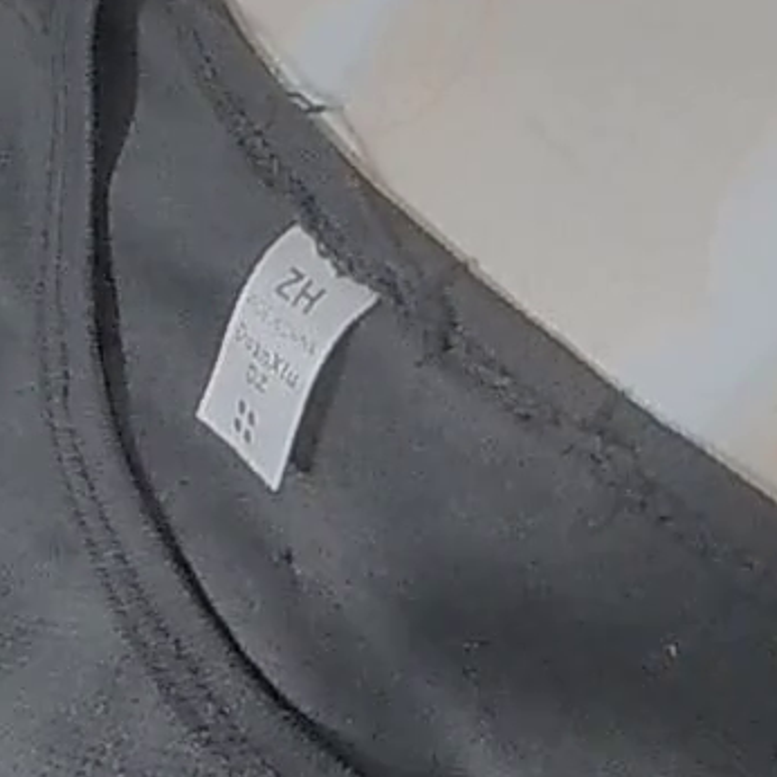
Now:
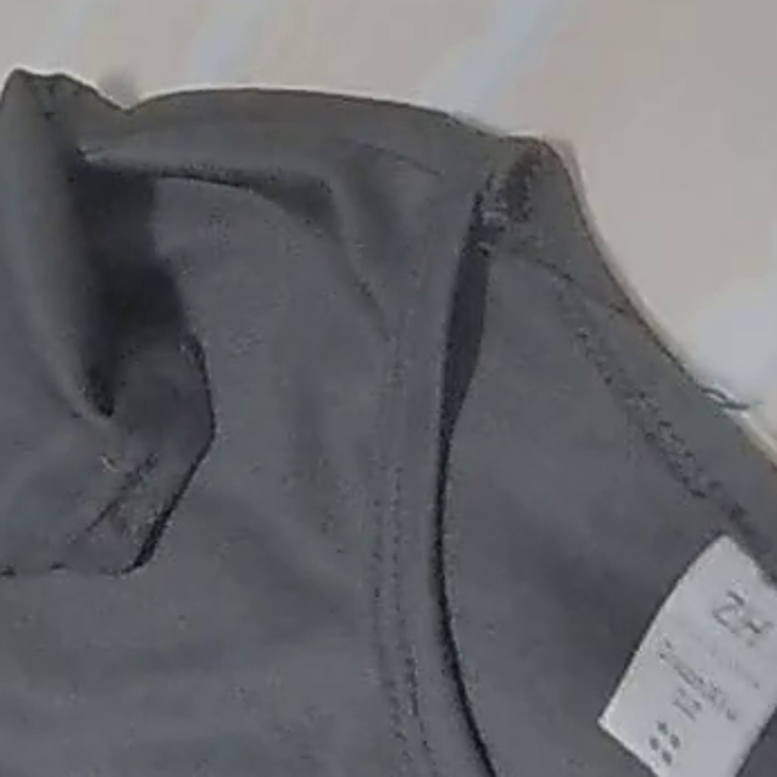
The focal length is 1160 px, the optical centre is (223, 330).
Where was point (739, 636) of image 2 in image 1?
[298, 308]
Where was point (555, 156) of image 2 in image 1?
out of view
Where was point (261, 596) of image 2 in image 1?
out of view
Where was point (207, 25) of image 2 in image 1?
out of view
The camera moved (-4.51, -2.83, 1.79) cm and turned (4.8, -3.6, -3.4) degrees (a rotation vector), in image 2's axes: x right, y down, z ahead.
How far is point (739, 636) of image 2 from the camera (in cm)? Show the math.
Match in image 1: (298, 308)
Lens distortion: too large to triangulate
Depth ≈ 14.1 cm
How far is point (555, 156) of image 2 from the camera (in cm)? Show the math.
Match in image 1: out of view, so can't triangulate
Depth ≈ 19.0 cm
